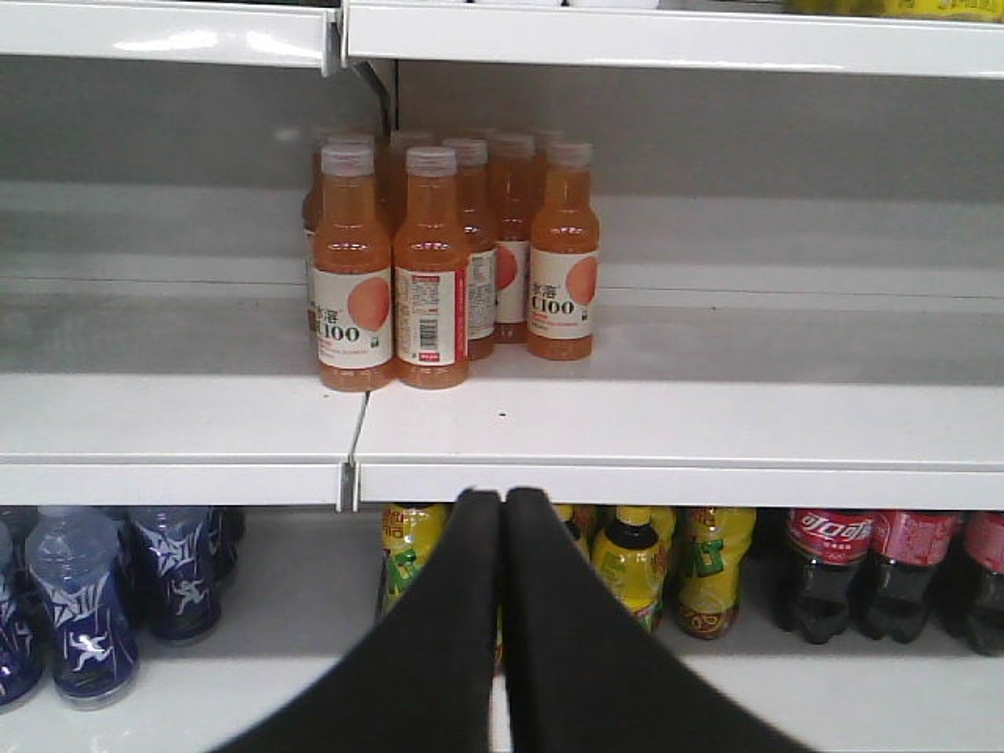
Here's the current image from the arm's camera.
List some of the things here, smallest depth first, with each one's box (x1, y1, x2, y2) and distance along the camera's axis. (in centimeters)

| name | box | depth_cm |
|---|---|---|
| orange sauce bottle | [314, 143, 394, 392] | 61.1 |
| orange sauce bottle | [394, 147, 469, 389] | 62.0 |
| dark blue bottle | [27, 507, 138, 708] | 65.4 |
| orange sauce bottle | [386, 130, 433, 234] | 66.1 |
| orange sauce bottle | [442, 138, 496, 361] | 67.0 |
| yellow bottle | [591, 505, 664, 632] | 68.1 |
| orange sauce bottle | [527, 141, 599, 361] | 69.0 |
| yellow bottle | [573, 504, 599, 546] | 70.1 |
| orange sauce bottle | [488, 133, 533, 344] | 70.5 |
| yellow bottle | [651, 505, 678, 623] | 71.0 |
| orange sauce bottle | [530, 129, 563, 216] | 72.2 |
| yellow bottle | [381, 502, 447, 615] | 72.6 |
| dark blue bottle | [129, 507, 221, 643] | 75.2 |
| yellow bottle | [676, 507, 756, 640] | 76.2 |
| dark cola bottle | [775, 508, 874, 645] | 76.6 |
| dark cola bottle | [858, 510, 957, 643] | 76.7 |
| dark cola bottle | [943, 511, 1004, 656] | 79.8 |

